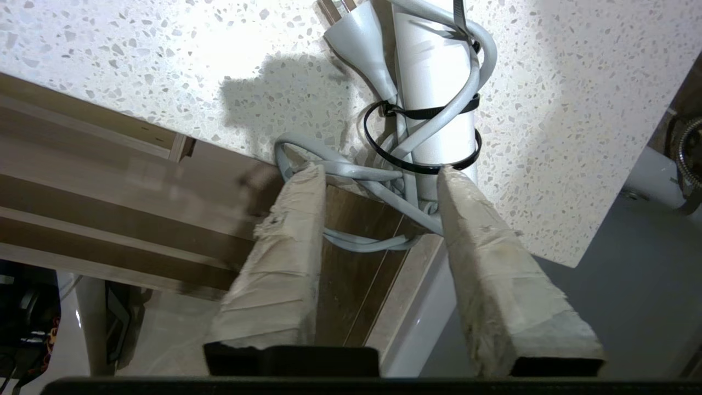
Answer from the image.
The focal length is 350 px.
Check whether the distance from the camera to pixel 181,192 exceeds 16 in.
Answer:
Yes
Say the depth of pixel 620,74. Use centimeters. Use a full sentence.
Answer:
The distance between the lens and pixel 620,74 is 23.7 cm.
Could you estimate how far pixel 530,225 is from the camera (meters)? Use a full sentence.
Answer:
Pixel 530,225 has a depth from the camera of 0.259 m.
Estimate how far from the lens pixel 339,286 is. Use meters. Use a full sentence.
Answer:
The distance from the camera to pixel 339,286 is 0.753 m.
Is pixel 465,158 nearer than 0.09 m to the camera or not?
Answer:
No
